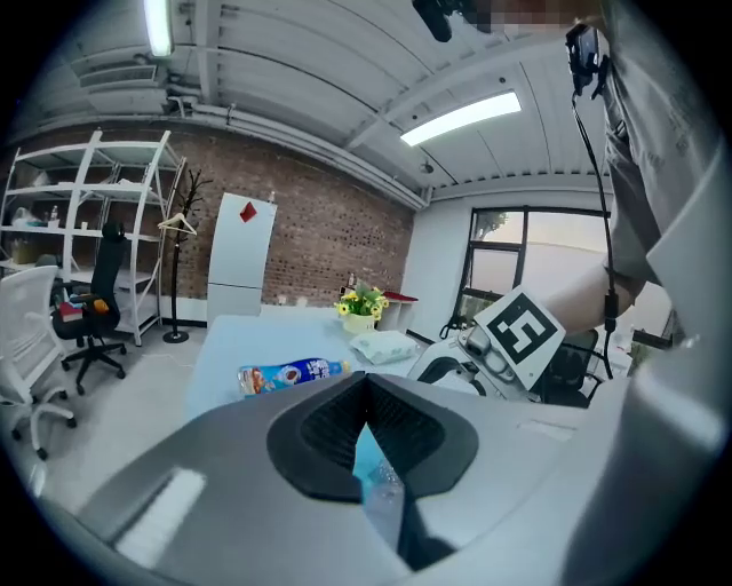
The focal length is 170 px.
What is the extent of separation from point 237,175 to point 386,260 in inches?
107.90

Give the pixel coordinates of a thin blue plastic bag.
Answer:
(376, 472)

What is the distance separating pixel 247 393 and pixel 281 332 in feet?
1.08

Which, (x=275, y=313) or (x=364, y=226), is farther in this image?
(x=364, y=226)

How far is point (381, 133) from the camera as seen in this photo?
1837mm

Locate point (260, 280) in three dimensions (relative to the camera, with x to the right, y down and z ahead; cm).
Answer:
(-105.2, -7.4, 157.0)

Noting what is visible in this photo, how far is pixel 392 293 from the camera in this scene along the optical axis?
320.4cm

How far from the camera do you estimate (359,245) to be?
2884 mm

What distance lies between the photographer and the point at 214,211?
5.211 ft

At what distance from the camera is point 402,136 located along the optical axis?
4.771 feet

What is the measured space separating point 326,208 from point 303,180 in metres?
0.53

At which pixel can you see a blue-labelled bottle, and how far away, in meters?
(286, 374), 0.255 meters

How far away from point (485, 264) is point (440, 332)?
1419 millimetres

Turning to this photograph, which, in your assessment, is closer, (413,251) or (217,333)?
(217,333)

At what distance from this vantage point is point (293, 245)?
2.27 m

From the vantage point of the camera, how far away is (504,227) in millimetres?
2341

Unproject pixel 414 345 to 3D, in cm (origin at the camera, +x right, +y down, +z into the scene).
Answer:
(16.0, 18.4, 53.0)

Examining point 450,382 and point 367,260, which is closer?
point 450,382

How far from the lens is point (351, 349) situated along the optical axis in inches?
20.25
